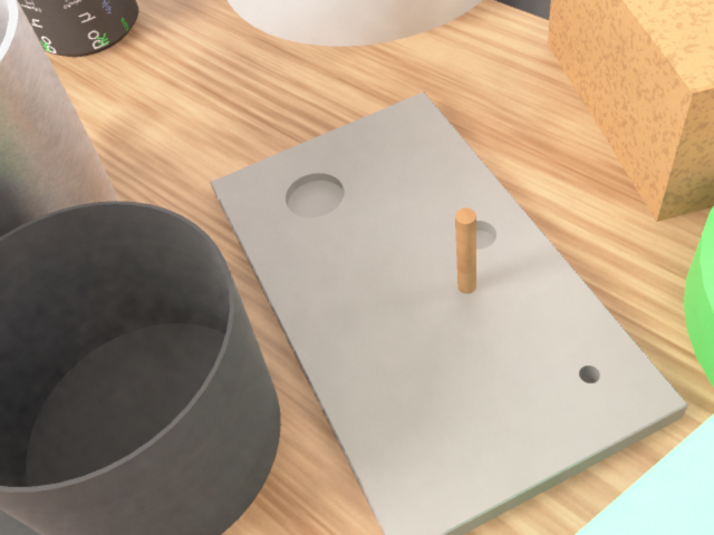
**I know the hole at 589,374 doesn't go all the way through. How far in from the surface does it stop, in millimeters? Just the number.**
7

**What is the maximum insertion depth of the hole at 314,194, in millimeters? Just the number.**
4

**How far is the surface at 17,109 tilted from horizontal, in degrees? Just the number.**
90

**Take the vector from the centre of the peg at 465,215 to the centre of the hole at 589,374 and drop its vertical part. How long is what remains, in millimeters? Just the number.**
49

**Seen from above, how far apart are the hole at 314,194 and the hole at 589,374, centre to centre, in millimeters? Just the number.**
120

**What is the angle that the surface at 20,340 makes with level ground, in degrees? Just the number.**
88

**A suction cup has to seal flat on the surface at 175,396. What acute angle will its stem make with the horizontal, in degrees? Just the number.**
90

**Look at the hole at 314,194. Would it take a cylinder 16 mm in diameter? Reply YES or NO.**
YES

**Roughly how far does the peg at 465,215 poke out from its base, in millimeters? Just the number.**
36

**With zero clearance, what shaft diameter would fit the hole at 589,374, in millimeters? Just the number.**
6

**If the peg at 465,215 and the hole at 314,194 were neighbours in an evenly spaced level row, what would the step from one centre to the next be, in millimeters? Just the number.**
71

